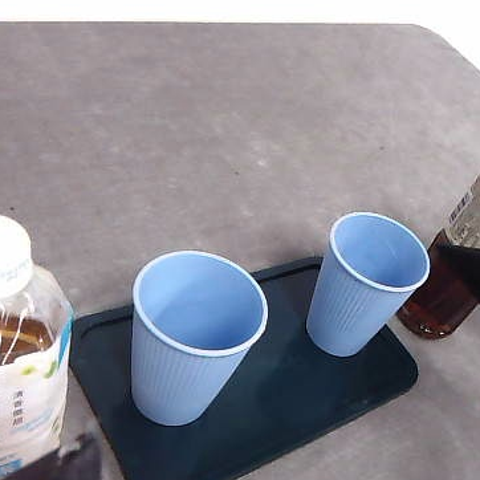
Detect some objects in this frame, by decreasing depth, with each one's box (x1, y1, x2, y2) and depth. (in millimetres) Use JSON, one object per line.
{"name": "light blue cup", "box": [306, 212, 430, 357], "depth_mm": 519}
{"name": "light blue cup", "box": [131, 251, 268, 426], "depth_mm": 427}

